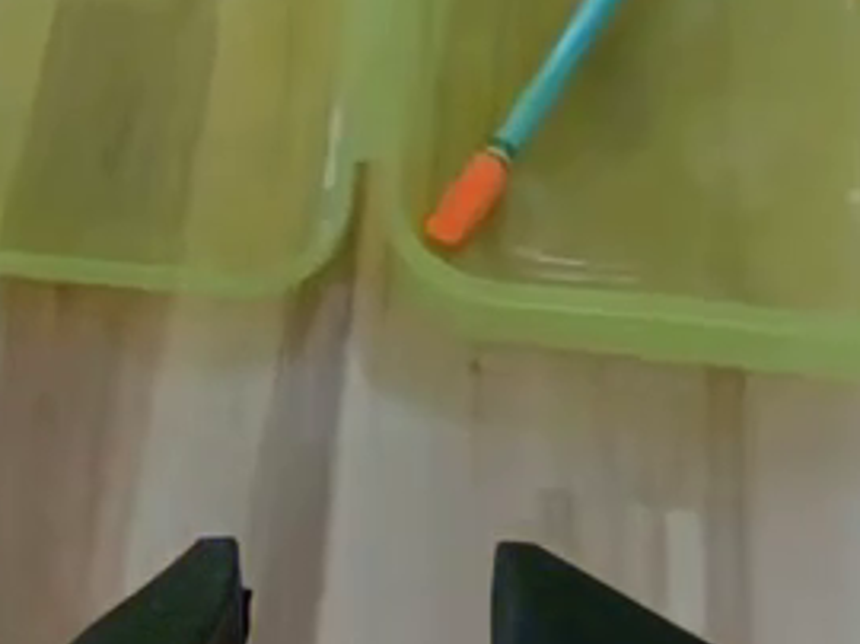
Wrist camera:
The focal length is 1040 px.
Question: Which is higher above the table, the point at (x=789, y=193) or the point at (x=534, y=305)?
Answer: Of the point at (x=789, y=193) and the point at (x=534, y=305), the point at (x=534, y=305) is higher.

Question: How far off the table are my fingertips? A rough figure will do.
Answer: To bring its tips level with the table, the hand must descend 121 mm.

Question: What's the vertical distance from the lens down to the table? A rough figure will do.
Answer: The camera is 230 mm above the table.

